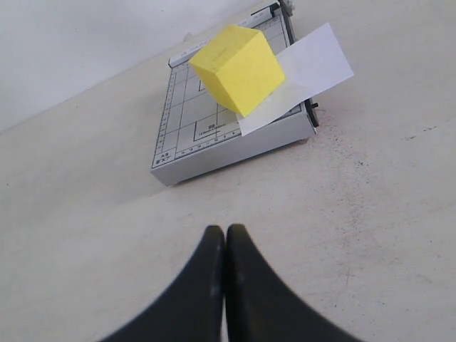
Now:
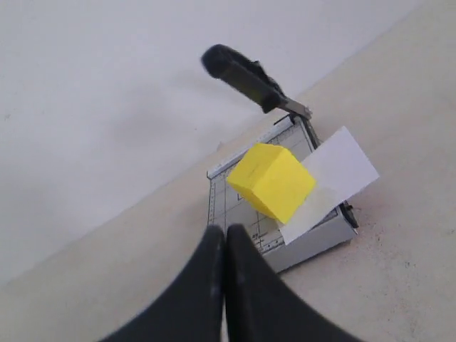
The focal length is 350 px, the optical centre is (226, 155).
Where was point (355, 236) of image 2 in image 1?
[313, 135]
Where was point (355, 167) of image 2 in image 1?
[329, 63]
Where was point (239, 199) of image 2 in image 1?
[201, 90]
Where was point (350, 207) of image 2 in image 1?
[316, 105]
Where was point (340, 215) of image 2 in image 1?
[304, 111]
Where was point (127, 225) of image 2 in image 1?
[77, 111]
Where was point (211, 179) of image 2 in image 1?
[172, 67]
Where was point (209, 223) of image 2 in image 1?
[164, 113]
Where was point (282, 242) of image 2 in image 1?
[239, 134]
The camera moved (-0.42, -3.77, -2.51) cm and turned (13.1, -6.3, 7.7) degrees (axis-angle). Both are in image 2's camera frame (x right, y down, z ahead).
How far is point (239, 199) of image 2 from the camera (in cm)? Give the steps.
In image 1: (201, 90)
Lens distortion: small
With the camera's turn undone = (201, 90) rotated by (-13.1, 6.3, -7.7) degrees = (237, 172)
Parallax in y = 172 - 199 = -27 px
Pixels from centre = 172 - 155 = 17 px
Depth = (focal length * move down - pixels from centre * move ahead) / parallax = (350 * (-3.77) - 17 * (-2.51)) / (-27) = (-1319.5 - (-42.67)) / (-27) = -1276.83 / (-27) = 47.3 cm
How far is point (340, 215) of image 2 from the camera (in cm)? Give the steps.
In image 1: (304, 111)
Lens distortion: small
With the camera's turn undone = (304, 111) rotated by (-13.1, 6.3, -7.7) degrees = (344, 178)
Parallax in y = 178 - 215 = -37 px
Pixels from centre = 178 - 155 = 23 px
Depth = (focal length * move down - pixels from centre * move ahead) / parallax = (350 * (-3.77) - 23 * (-2.51)) / (-37) = (-1319.5 - (-57.73)) / (-37) = -1261.77 / (-37) = 34.1 cm
